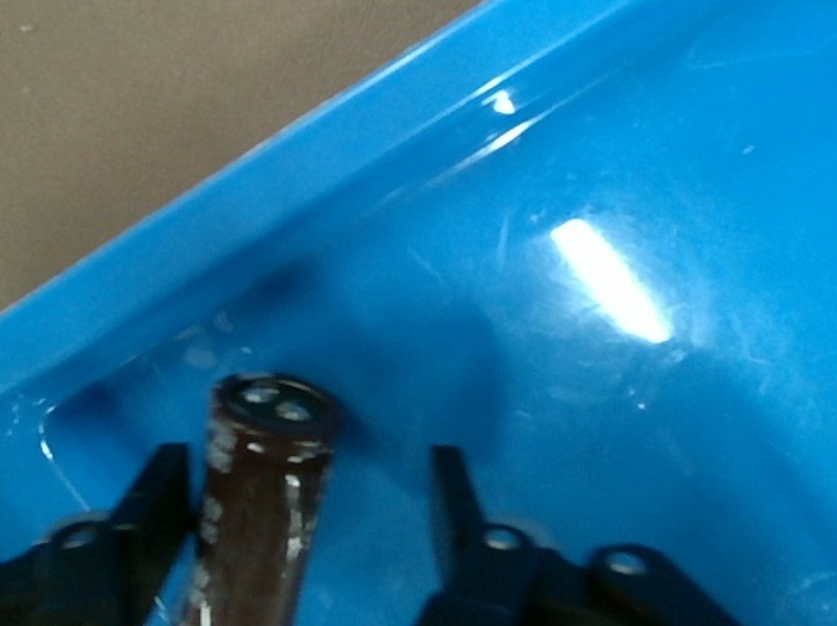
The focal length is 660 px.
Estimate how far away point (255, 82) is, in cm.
14.5
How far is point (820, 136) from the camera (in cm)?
13.7
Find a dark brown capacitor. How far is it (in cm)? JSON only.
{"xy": [258, 518], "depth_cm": 12.7}
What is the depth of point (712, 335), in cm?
14.8
